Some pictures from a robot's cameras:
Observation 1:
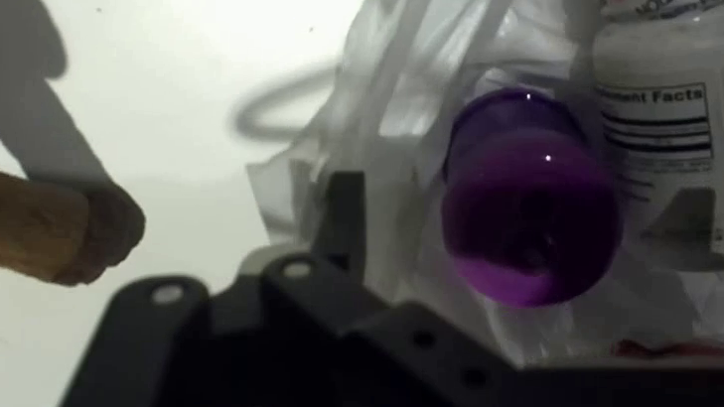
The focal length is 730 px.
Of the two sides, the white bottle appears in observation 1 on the right.
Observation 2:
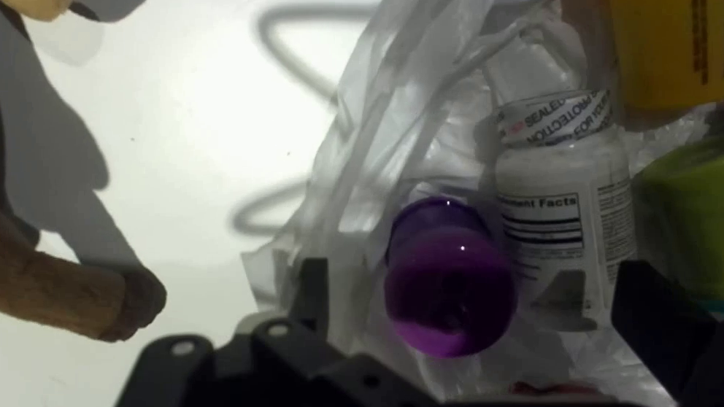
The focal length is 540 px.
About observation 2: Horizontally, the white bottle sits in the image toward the right.
